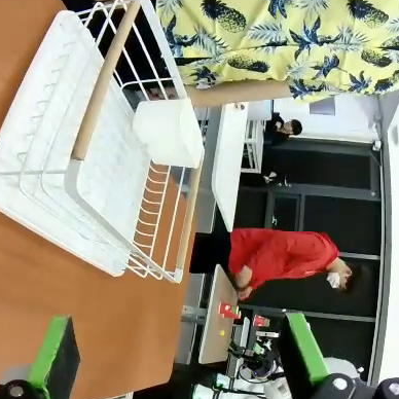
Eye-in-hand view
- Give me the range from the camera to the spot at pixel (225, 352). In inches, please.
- 103.1 inches
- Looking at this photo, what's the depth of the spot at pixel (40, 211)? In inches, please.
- 19.1 inches
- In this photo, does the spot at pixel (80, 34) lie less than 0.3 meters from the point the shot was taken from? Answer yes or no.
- No
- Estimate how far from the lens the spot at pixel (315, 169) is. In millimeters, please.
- 5526 millimeters
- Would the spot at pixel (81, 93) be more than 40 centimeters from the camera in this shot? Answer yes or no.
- Yes
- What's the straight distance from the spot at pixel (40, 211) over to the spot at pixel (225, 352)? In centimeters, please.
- 244.5 centimeters
